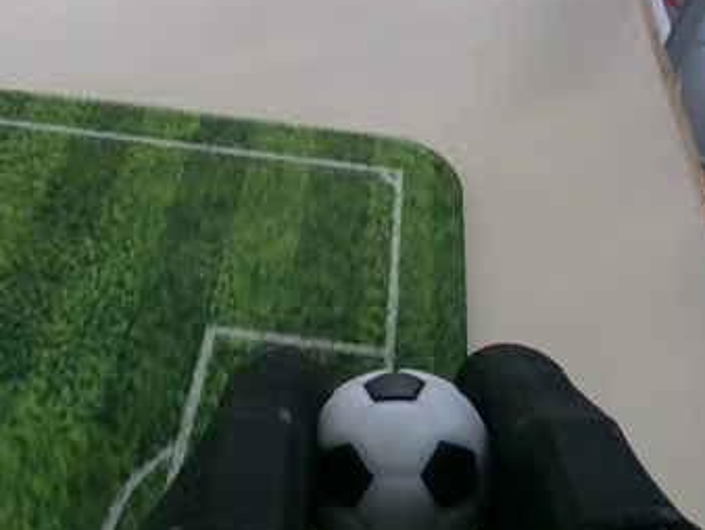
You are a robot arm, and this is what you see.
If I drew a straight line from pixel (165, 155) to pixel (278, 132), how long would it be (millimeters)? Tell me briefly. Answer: A straight line from pixel (165, 155) to pixel (278, 132) would be 24mm long.
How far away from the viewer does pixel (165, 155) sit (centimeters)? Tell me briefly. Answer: Along the camera's viewing axis, pixel (165, 155) is 16.0cm out.
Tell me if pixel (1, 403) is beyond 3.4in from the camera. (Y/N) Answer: Y
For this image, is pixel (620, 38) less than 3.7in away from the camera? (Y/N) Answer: N
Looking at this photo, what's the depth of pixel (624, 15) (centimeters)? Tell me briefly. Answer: Measured from the camera, pixel (624, 15) is 23.8cm away.
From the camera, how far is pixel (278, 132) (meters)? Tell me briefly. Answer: Relative to the camera, pixel (278, 132) sits at a depth of 0.169m.
